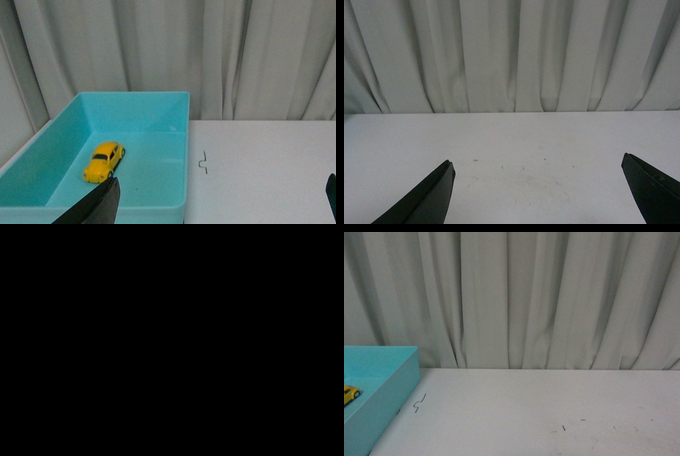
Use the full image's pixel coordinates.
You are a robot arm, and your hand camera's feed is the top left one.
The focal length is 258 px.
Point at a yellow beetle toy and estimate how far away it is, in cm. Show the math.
Pixel: (104, 161)
Edge pixels: (90, 182), (115, 142)
Span in the image = √((115 - 90)² + (182 - 142)²) = 47 px
Actual span ≈ 8.7 cm
Distance = focal length × actual span / span in the image = 258 × 8.7 / 47 = 47.8 cm
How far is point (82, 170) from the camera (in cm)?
48.3
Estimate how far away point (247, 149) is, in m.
0.561
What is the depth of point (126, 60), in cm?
54.7
